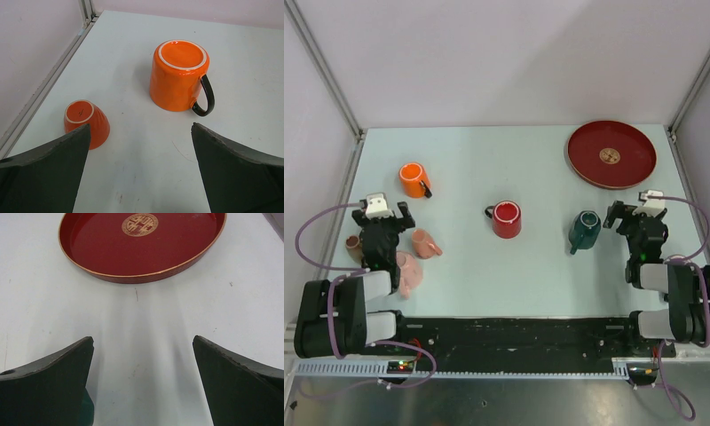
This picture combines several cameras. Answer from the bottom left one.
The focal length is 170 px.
**Question:** In the approach direction, what's the distance between the fingertips and the red tray at (142, 244)?
A) 12.5 centimeters
B) 40.0 centimeters
C) 22.3 centimeters
**Answer:** C

**Question:** am I lined up on the red tray at (142, 244) to within 5 centimeters
A) No
B) Yes
**Answer:** B

